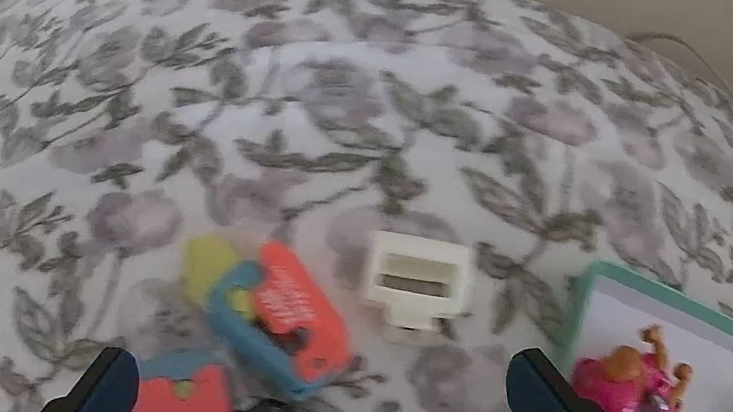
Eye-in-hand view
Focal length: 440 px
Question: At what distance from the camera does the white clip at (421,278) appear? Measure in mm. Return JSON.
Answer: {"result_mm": 204}

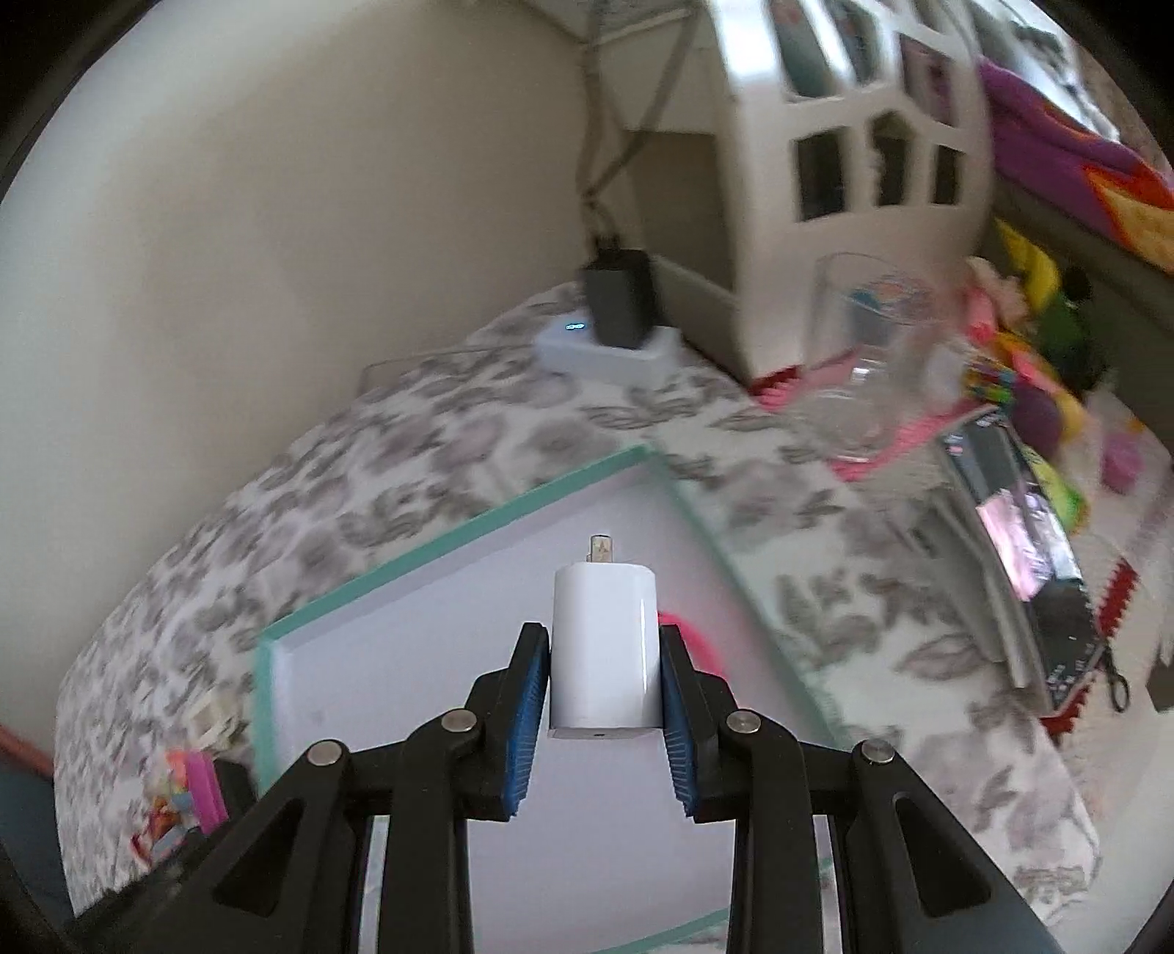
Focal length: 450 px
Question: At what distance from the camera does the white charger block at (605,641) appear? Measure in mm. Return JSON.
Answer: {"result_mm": 98}

